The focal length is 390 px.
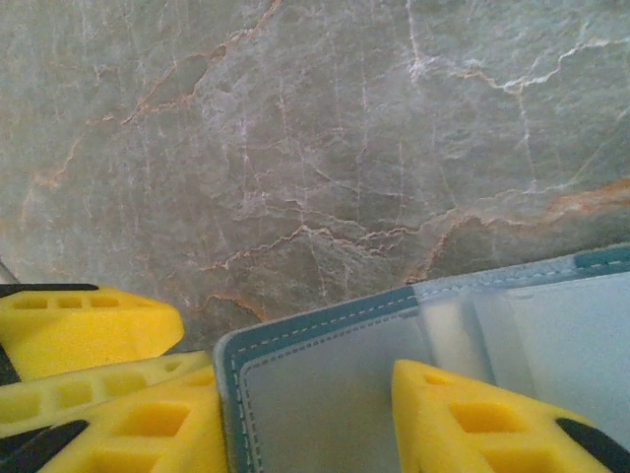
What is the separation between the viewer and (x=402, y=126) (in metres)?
0.11

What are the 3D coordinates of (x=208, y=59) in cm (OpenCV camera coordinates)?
(-4.6, -7.2, 15.8)

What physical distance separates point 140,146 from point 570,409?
209 mm

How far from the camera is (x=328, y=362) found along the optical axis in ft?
0.28

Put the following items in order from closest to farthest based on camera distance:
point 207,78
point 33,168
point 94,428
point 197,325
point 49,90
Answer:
1. point 94,428
2. point 207,78
3. point 197,325
4. point 49,90
5. point 33,168

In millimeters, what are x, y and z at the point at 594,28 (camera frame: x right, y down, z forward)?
(56, -42, 78)

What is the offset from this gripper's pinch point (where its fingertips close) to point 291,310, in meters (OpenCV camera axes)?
(-0.010, -0.006, 0.050)

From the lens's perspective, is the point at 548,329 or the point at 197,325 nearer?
the point at 548,329

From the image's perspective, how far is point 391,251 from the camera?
0.374 ft

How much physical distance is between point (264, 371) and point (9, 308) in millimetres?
110

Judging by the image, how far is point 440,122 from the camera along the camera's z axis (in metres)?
0.10

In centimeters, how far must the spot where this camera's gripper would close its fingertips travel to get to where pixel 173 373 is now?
4.7

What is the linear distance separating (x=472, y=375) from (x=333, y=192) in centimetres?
6.6

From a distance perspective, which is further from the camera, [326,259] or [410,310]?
[326,259]

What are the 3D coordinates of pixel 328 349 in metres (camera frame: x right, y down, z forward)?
(0.002, 0.026, 0.086)

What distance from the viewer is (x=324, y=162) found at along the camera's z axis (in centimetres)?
12.6

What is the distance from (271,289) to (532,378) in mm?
92

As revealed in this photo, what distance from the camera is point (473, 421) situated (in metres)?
0.07

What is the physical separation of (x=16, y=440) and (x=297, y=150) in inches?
4.17

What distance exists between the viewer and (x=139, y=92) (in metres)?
0.20

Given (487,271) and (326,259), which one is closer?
(487,271)

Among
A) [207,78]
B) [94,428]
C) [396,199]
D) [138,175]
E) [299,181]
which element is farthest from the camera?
[138,175]

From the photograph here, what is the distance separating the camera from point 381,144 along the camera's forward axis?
11.2 cm

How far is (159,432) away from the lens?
73mm

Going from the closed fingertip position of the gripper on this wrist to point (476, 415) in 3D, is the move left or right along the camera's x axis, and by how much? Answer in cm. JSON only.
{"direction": "right", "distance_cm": 2.9}

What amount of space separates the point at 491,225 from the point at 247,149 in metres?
0.09

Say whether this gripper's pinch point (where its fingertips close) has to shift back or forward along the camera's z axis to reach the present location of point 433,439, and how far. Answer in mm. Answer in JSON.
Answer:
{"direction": "back", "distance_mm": 31}
